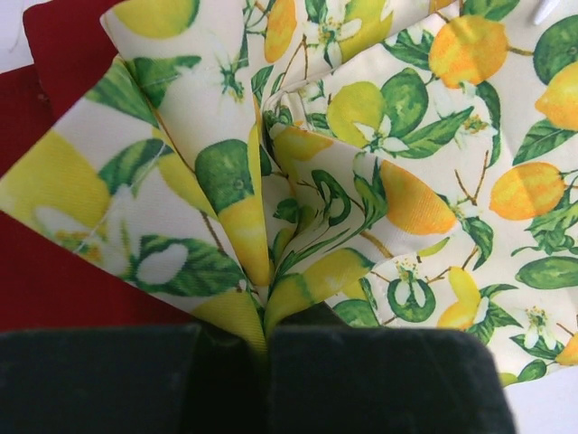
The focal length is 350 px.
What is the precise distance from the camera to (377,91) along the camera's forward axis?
0.140 m

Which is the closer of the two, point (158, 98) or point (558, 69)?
point (158, 98)

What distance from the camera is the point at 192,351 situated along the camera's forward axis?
37 millimetres

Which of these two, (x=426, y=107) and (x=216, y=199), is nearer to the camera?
(x=216, y=199)

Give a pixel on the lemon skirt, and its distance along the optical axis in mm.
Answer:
(361, 181), 95 mm

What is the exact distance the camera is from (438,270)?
155 mm

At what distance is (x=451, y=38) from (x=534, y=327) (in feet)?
0.445

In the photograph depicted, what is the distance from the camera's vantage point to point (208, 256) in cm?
7.3

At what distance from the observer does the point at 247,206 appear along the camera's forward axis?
0.083 meters

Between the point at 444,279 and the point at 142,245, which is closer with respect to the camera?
the point at 142,245

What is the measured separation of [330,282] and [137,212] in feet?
0.149

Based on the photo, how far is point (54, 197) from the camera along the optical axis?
6.4 centimetres

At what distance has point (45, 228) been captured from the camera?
6.4cm

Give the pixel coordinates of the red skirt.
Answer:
(54, 271)

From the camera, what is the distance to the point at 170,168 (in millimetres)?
71

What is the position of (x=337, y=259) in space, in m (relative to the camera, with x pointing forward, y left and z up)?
(0.087, -0.011, -0.009)

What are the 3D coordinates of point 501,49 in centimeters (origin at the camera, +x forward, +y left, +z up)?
(14.4, -8.6, 7.1)

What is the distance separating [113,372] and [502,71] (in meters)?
0.172
